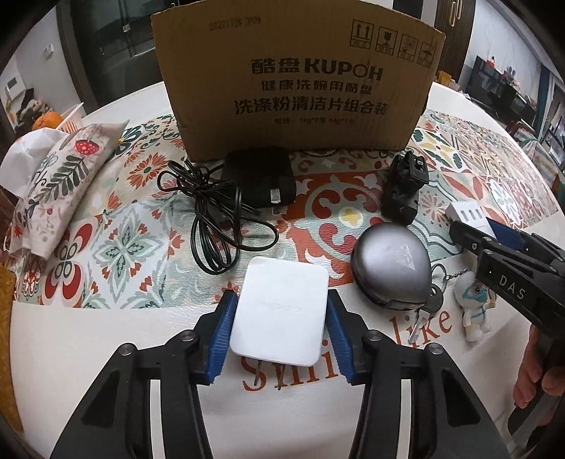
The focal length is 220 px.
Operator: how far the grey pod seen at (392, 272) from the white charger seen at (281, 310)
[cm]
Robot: 6.4 centimetres
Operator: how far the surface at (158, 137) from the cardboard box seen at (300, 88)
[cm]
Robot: 20.0 centimetres
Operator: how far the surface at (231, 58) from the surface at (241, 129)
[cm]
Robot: 6.5 centimetres
